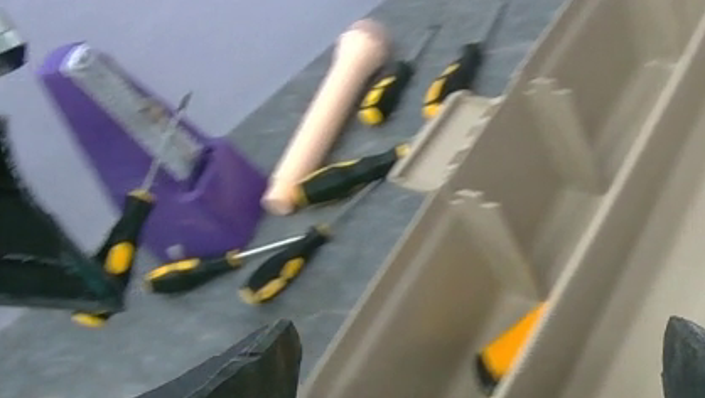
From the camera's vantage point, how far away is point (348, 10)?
0.947 meters

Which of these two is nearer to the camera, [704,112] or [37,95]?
[704,112]

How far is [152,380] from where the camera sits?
615mm

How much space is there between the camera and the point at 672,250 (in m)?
0.316

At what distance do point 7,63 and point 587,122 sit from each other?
0.377 meters

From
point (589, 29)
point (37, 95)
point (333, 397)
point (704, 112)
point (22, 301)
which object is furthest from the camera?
point (37, 95)

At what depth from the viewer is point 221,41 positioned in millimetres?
870

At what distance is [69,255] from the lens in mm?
447

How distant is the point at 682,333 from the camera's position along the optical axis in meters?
0.124

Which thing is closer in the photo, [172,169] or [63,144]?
[172,169]

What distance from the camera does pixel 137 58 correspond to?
826 mm

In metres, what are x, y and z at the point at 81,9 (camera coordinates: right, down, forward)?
(-0.256, -0.182, 0.782)

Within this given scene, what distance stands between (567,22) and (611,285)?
268 millimetres

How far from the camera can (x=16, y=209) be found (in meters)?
0.433

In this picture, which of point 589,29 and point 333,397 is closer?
point 333,397

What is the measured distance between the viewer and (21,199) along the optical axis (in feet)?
1.428

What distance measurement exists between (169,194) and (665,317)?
45.4 centimetres

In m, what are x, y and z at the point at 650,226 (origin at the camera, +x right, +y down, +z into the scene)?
(0.140, 0.013, 0.324)

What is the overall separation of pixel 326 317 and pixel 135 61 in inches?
15.73

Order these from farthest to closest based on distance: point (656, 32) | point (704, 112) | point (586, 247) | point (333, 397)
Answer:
point (656, 32) > point (333, 397) > point (704, 112) > point (586, 247)

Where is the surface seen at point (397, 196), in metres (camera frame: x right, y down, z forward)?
(0.041, -0.002, 0.630)

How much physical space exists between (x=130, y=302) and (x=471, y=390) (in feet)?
1.191

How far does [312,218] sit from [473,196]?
25.8 cm
